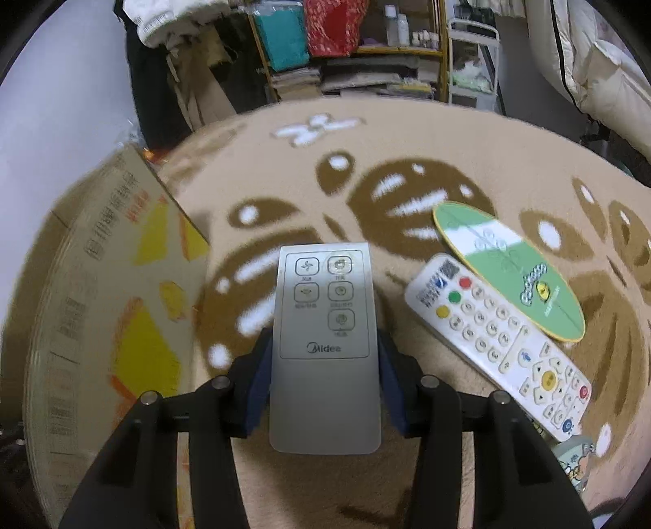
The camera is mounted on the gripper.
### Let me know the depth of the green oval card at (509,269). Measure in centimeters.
13.1 centimeters or so.

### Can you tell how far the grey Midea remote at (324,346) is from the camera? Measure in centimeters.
Depth: 10.8 centimeters.

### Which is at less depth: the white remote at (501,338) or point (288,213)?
The nearer one is the white remote at (501,338).

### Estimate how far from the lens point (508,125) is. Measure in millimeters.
Looks like 245 millimeters.

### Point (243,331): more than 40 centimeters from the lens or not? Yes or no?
no

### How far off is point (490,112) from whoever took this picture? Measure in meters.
0.270 meters, roughly.

